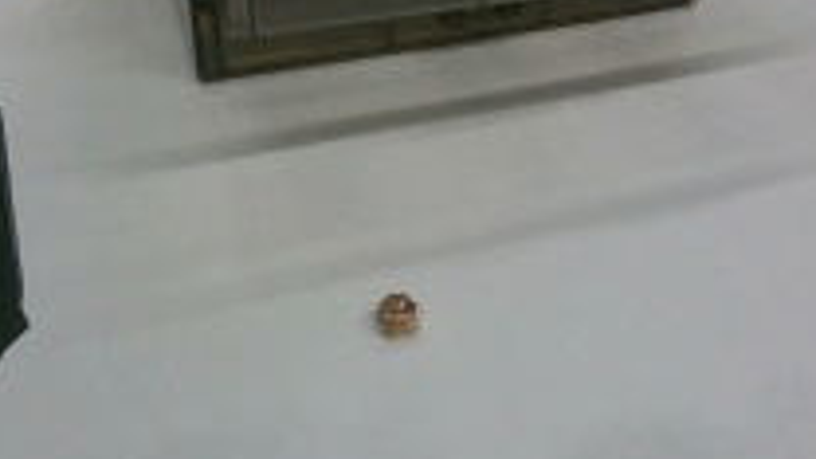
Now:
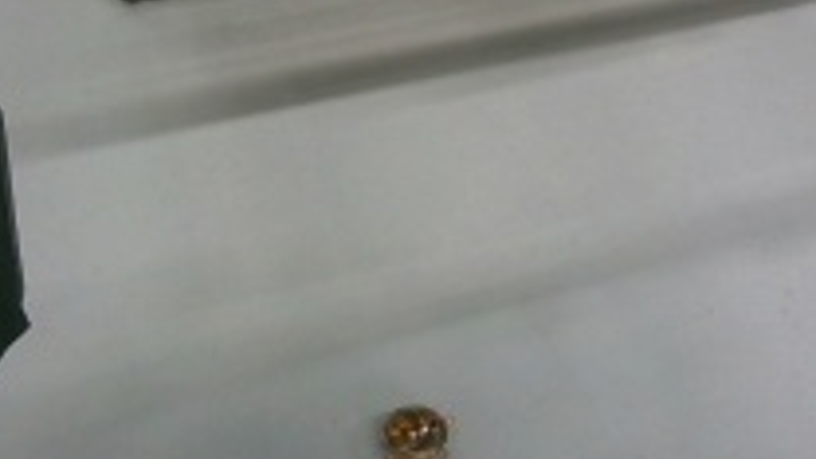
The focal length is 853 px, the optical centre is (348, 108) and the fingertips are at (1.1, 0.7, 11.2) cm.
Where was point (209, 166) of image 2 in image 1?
[262, 177]
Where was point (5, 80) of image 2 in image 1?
[122, 130]
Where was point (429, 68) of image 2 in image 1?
[410, 120]
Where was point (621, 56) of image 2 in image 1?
[542, 111]
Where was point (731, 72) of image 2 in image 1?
[618, 119]
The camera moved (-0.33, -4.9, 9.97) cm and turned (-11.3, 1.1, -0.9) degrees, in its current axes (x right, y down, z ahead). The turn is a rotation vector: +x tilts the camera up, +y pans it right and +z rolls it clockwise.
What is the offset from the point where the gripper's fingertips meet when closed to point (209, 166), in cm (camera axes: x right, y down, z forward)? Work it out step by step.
Same point in image 1: (262, 177)
Lens distortion: small
With the camera's turn undone = (262, 177) rotated by (11.3, -1.1, 0.9) degrees = (245, 7)
Parallax in y = 7 - 166 = -159 px
Pixels from centre = 7 - 108 = -101 px
Depth = (focal length * move down - pixels from centre * move ahead) / parallax = (853 * (-4.9) - (-101) * 9.97) / (-159) = (-4179.7 - (-1006.97)) / (-159) = -3172.73 / (-159) = 20.0 cm
Right of the camera = (x - centre x) * depth / focal length = (209 - 348) * 20.0 / 853 = -3.3 cm
Down from the camera = (y - centre y) * depth / focal length = (166 - 108) * 20.0 / 853 = 1.4 cm
Offset = (right, down, depth) - fingertips = (-3.3, 1.4, 20.0) - (1.1, 0.7, 11.2) = (-4.4, 0.7, 8.8) cm
If I closed now, would that point be between the fingertips? no
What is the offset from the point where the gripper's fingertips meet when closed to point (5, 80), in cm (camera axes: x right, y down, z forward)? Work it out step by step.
Same point in image 1: (122, 130)
Lens distortion: small
With the camera's turn undone = (122, 130) rotated by (11.3, -1.1, 0.9) degrees = (102, -44)
Parallax in y = -44 - 80 = -124 px
Pixels from centre = -44 - 108 = -152 px
Depth = (focal length * move down - pixels from centre * move ahead) / parallax = (853 * (-4.9) - (-152) * 9.97) / (-124) = (-4179.7 - (-1515.44)) / (-124) = -2664.26 / (-124) = 21.5 cm
Right of the camera = (x - centre x) * depth / focal length = (5 - 348) * 21.5 / 853 = -8.6 cm
Down from the camera = (y - centre y) * depth / focal length = (80 - 108) * 21.5 / 853 = -0.7 cm
Offset = (right, down, depth) - fingertips = (-8.6, -0.7, 21.5) - (1.1, 0.7, 11.2) = (-9.7, -1.4, 10.3) cm
If I closed now, would that point be between the fingertips? no
